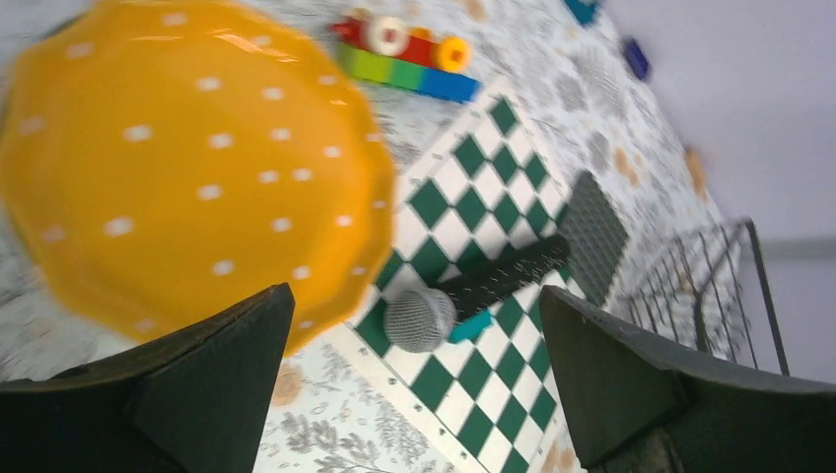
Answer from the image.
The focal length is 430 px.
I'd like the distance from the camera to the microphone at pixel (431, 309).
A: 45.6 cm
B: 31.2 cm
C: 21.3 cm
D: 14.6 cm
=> B
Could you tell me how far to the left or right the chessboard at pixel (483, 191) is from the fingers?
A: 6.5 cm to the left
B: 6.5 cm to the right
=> B
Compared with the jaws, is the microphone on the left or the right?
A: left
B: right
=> B
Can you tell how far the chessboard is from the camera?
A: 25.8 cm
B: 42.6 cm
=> B
